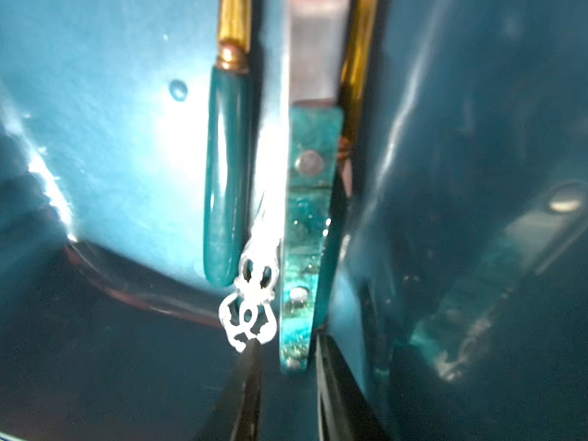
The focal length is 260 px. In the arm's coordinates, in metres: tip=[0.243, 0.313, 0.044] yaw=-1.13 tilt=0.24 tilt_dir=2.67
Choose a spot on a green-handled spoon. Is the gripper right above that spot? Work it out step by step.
Green-handled spoon: pixel (224, 189)
Going straight down, the gripper lands at: (291, 344)
Error right in the picture ~ -0.024 m
Error up in the picture ~ 0.054 m
Picture right, in the arm's axes = (cos(yaw), sin(yaw)) = (cos(-1.13), sin(-1.13)) = (0.427, -0.904)
Picture up, in the arm's axes = (-sin(yaw), cos(yaw)) = (0.904, 0.427)
Move = error right * picture right + error up * picture up = -0.024 * (0.427, -0.904) + 0.054 * (0.904, 0.427) = (0.039, 0.045) m
New position = tip + move = (0.243, 0.313) + (0.039, 0.045) = (0.282, 0.358) m
Length of the move = sqrt(0.039**2 + 0.045**2) = 0.060 m
Lined up (within 0.02 m)? 0.060 >= 0.02, so no
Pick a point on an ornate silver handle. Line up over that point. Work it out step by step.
Ornate silver handle: pixel (248, 312)
Going straight down, the gripper lands at: (291, 344)
Error right in the picture ~ -0.021 m
Error up in the picture ~ 0.000 m
Picture right, in the arm's axes = (cos(yaw), sin(yaw)) = (cos(-1.13), sin(-1.13)) = (0.427, -0.904)
Picture up, in the arm's axes = (-sin(yaw), cos(yaw)) = (0.904, 0.427)
Move = error right * picture right + error up * picture up = -0.021 * (0.427, -0.904) + 0.000 * (0.904, 0.427) = (-0.009, 0.019) m
New position = tip + move = (0.243, 0.313) + (-0.009, 0.019) = (0.234, 0.332) m
Length of the move = sqrt((-0.009)**2 + 0.019**2) = 0.021 m
Lined up before moving (within 0.02 m)? 0.021 >= 0.02, so no
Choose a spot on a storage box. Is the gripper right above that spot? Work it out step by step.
Storage box: pixel (105, 141)
Going straight down, the gripper lands at: (291, 344)
Error right in the picture ~ -0.072 m
Error up in the picture ~ 0.061 m
Picture right, in the arm's axes = (cos(yaw), sin(yaw)) = (cos(-1.13), sin(-1.13)) = (0.427, -0.904)
Picture up, in the arm's axes = (-sin(yaw), cos(yaw)) = (0.904, 0.427)
Move = error right * picture right + error up * picture up = -0.072 * (0.427, -0.904) + 0.061 * (0.904, 0.427) = (0.024, 0.091) m
New position = tip + move = (0.243, 0.313) + (0.024, 0.091) = (0.267, 0.404) m
Length of the move = sqrt(0.024**2 + 0.091**2) = 0.094 m
Lined up (within 0.02 m)? 0.094 >= 0.02, so no
